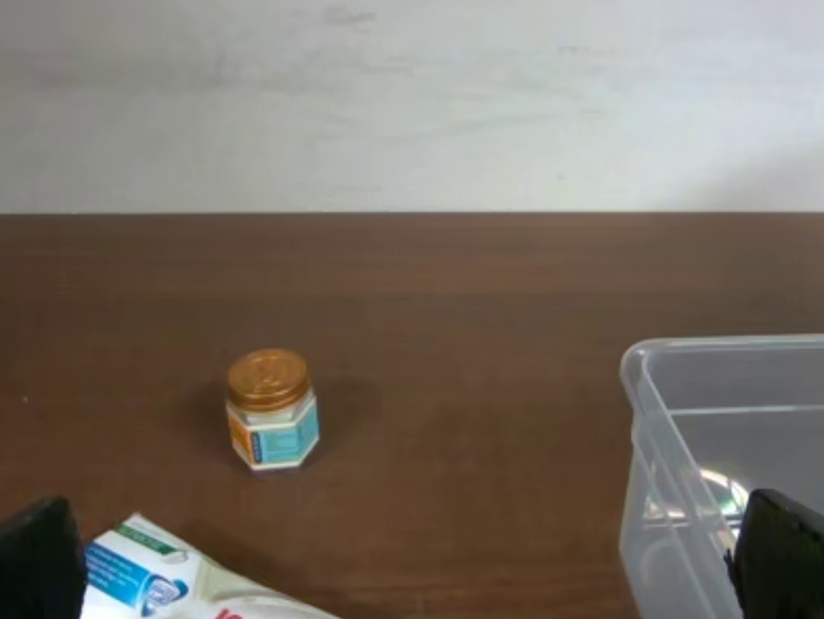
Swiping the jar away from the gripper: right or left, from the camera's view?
Left.
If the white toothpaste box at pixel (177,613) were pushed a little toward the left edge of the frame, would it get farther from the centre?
Yes.
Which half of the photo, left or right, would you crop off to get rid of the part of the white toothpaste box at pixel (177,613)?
Left.
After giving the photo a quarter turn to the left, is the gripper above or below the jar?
Above.
